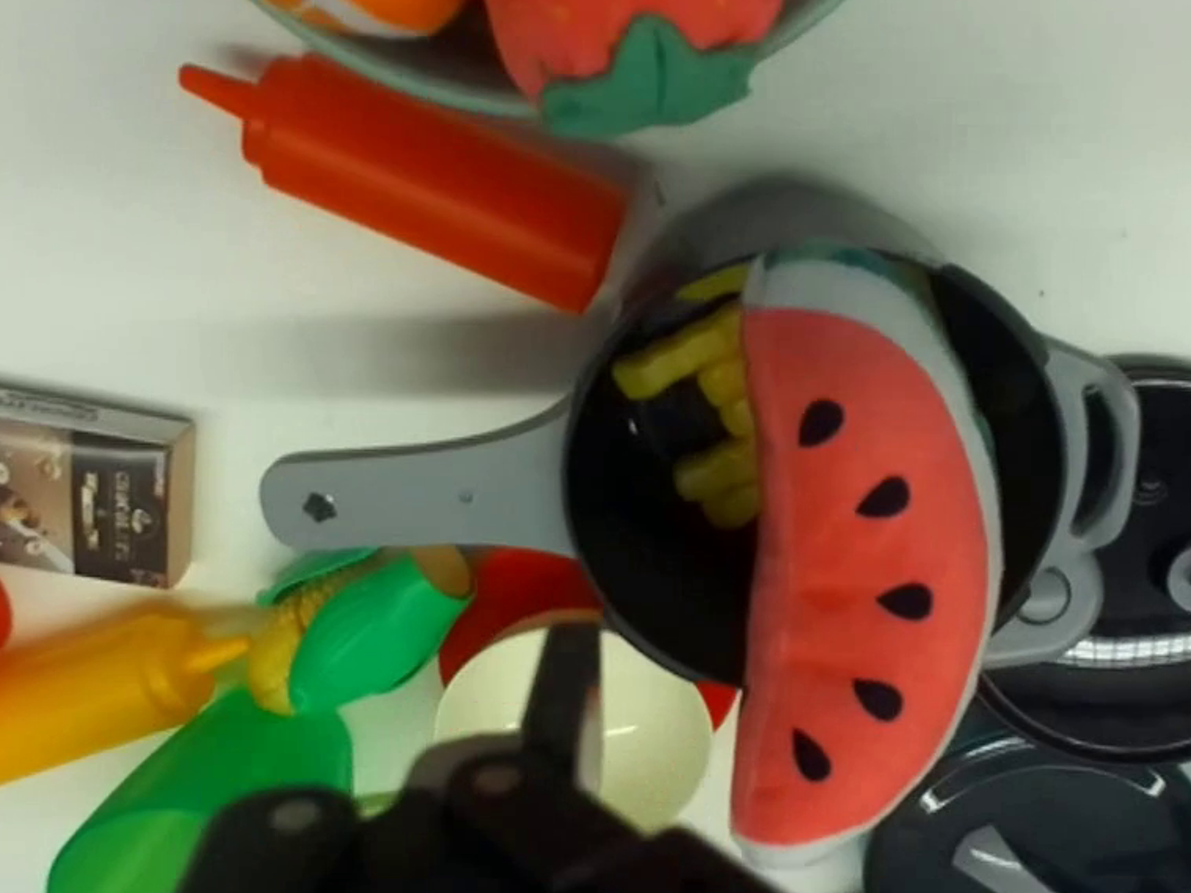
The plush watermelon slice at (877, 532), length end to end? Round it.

That's around 0.11 m.

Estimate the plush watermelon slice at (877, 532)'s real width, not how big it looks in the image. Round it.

0.05 m wide.

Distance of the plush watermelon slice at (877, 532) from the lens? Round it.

It's roughly 0.21 m from the lens.

